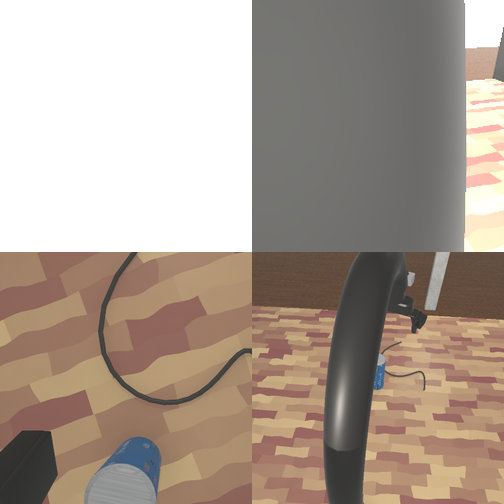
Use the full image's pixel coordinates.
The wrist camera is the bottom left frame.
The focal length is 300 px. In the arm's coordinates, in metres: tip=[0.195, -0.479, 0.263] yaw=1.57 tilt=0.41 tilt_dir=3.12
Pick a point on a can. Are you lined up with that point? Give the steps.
Can: at (127, 475)
Going straight down, the gripper lands at: (171, 411)
Error right in the image ≈ -0.032 m
Error up in the image ≈ -0.037 m
Image right, in the arm's axes = (cos(yaw), sin(yaw)) = (cos(1.57), sin(1.57)) = (0.001, 1.000)
Image up, in the arm's axes = (-sin(yaw), cos(yaw)) = (-1.000, 0.001)
Move = error right * image right + error up * image up = -0.032 * (0.001, 1.000) + (-0.037) * (-1.000, 0.001) = (0.037, -0.032) m
Goal = tip + move = (0.195, -0.479) + (0.037, -0.032) = (0.232, -0.511) m
Length of the move = sqrt(0.037^2 + (-0.032)^2) = 0.049 m
Lined up (within 0.02 m)? 0.049 >= 0.02, so no
